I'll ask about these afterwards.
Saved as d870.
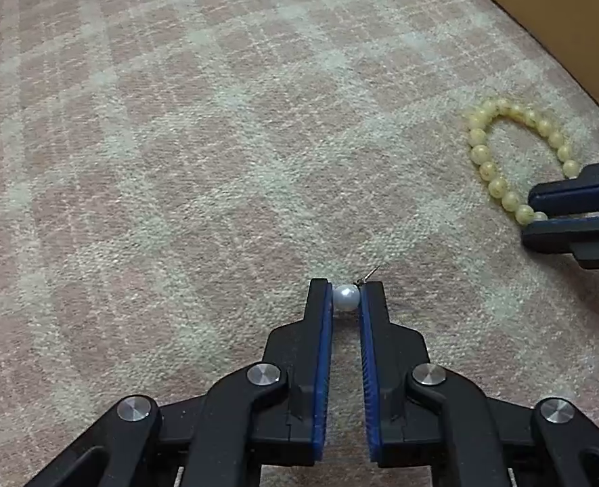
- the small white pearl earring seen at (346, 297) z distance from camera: 12.6 cm
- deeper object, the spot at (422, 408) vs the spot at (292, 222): The spot at (292, 222)
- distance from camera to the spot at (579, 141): 15.9 cm
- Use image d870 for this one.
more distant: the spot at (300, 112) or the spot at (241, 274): The spot at (300, 112)
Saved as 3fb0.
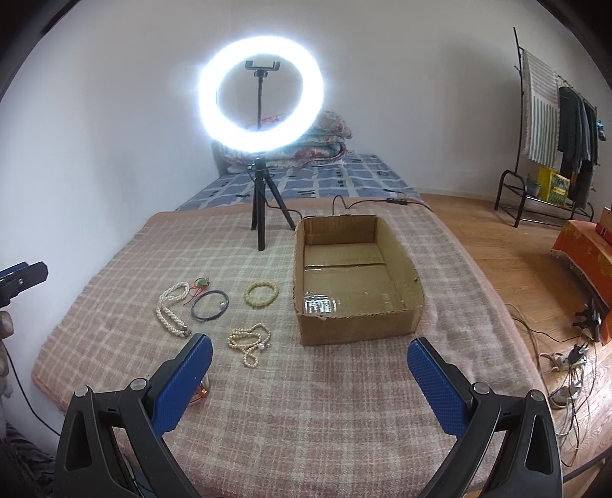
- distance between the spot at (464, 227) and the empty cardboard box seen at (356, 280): 129.8 cm
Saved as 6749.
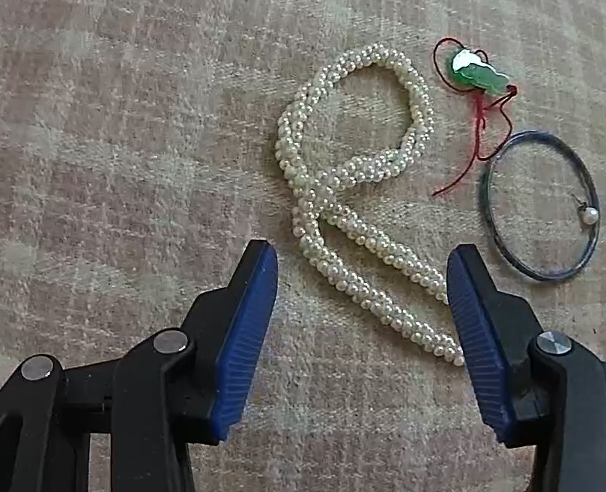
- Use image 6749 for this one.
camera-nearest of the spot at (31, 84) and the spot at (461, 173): The spot at (31, 84)
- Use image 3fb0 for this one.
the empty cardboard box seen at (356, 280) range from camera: 39.8 cm
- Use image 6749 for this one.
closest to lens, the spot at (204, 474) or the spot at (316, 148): The spot at (204, 474)
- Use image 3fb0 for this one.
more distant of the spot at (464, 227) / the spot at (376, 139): The spot at (376, 139)
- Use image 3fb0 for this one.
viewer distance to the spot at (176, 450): 18.0 cm
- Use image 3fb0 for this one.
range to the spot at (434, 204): 155.0 cm
